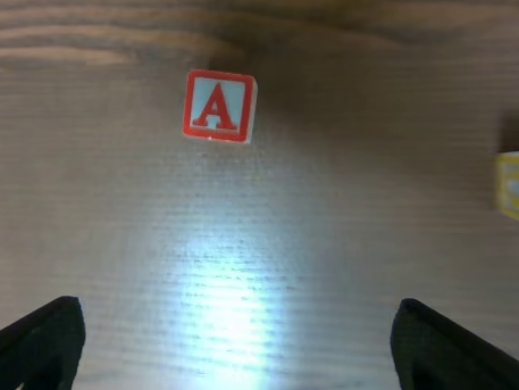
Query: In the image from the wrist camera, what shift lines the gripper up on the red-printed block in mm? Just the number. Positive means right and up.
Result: (-6, +37)
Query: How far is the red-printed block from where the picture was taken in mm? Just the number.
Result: 163
